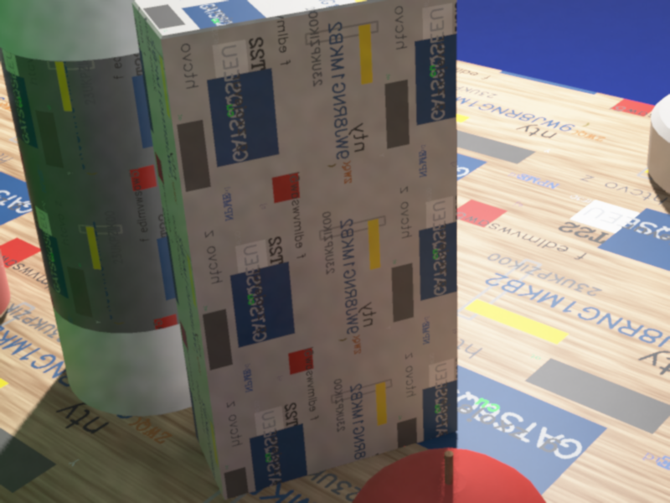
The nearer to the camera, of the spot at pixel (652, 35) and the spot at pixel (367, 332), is the spot at pixel (367, 332).
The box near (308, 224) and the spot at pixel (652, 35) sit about 3270 mm from each other.
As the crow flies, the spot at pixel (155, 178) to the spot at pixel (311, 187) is 73 mm.
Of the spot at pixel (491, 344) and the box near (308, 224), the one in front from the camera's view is the box near (308, 224).
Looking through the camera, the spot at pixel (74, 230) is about 415 mm away.
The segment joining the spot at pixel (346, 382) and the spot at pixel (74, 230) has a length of 114 mm.
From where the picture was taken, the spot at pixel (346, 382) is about 403 mm away.
